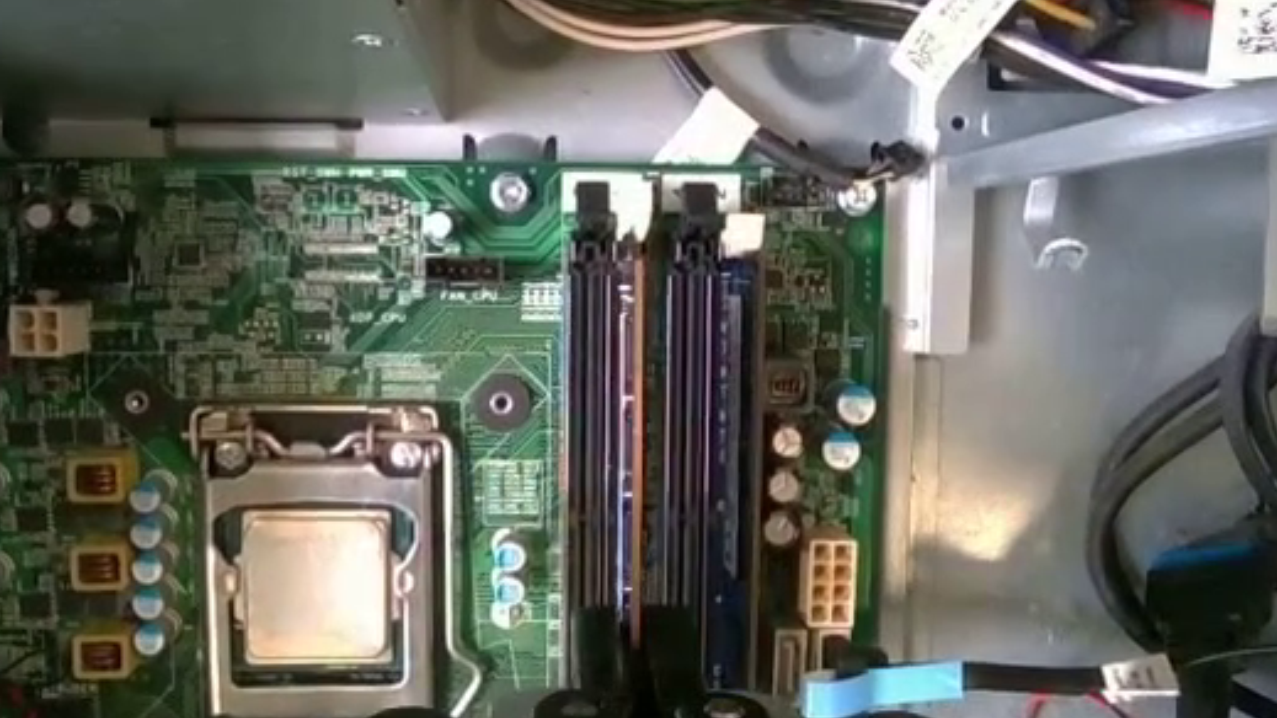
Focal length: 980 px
* **the square processor socket at pixel (316,566) depth:** 7.9 inches
* **the square processor socket at pixel (316,566) breadth:** 1.2 inches
